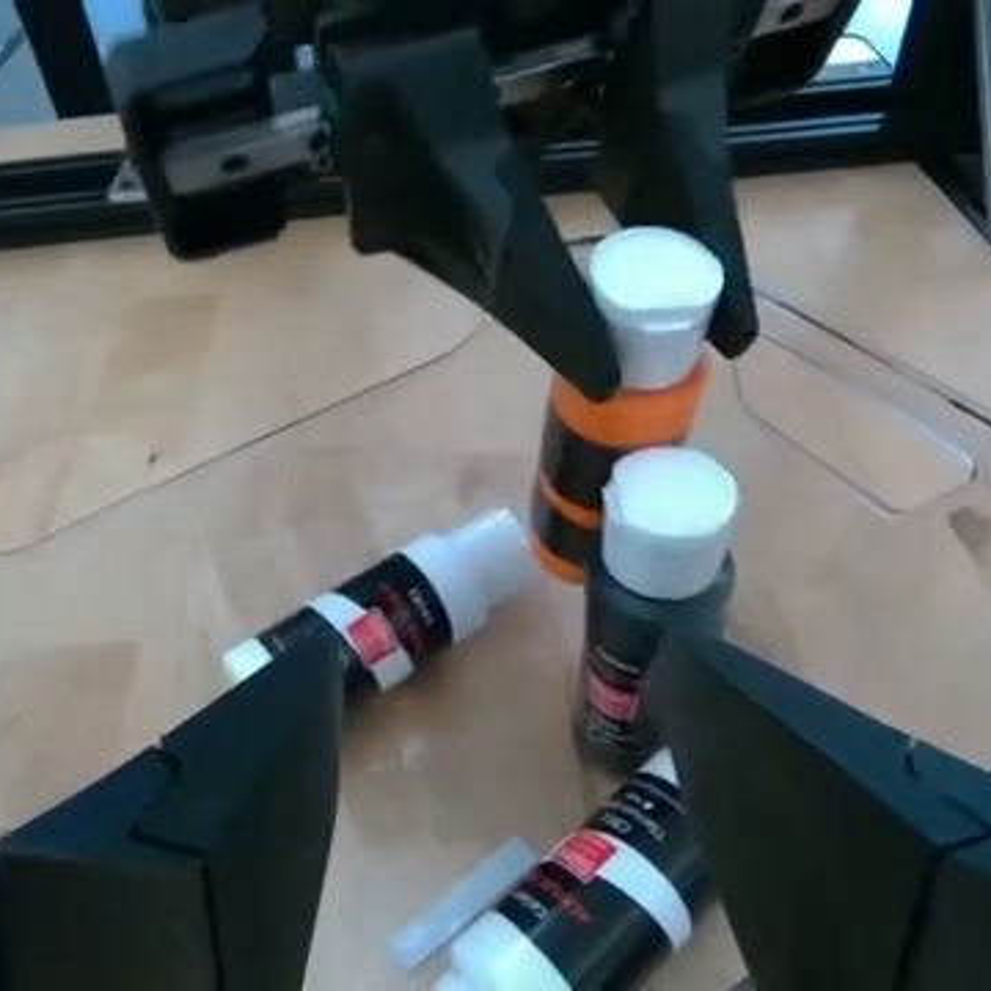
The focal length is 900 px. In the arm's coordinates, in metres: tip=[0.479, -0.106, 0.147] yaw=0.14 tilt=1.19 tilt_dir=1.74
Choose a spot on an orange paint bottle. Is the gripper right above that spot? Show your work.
Orange paint bottle: at (609, 414)
Spot straight below the gripper: below the picture
Gap right in the picture ≈ 0.029 m
Gap up in the picture ≈ 0.083 m
Picture right, in the arm's axes = (cos(yaw), sin(yaw)) = (cos(0.14), sin(0.14)) = (0.990, 0.140)
Picture up, in the arm's axes = (-sin(yaw), cos(yaw)) = (-0.140, 0.990)
Move = gap right × picture right + gap up × picture up = 0.029 × (0.990, 0.140) + 0.083 × (-0.140, 0.990) = (0.017, 0.086) m
Target = tip + move = (0.479, -0.106) + (0.017, 0.086) = (0.496, -0.020) m
Distance to move = √(0.017² + 0.086²) = 0.088 m
Lined up (within 0.02 m)? 0.088 ≥ 0.02, so no
